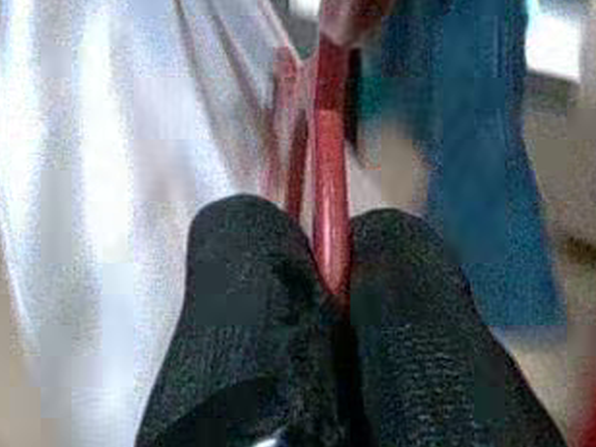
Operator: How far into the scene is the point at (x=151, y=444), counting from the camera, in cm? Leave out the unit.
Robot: 6.3
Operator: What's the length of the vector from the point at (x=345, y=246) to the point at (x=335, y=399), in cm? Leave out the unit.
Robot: 2.4
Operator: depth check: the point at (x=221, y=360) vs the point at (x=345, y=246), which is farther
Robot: point at (x=345, y=246)
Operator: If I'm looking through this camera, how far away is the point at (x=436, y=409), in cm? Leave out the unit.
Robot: 6.3
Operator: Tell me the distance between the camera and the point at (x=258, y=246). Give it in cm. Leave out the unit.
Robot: 7.7
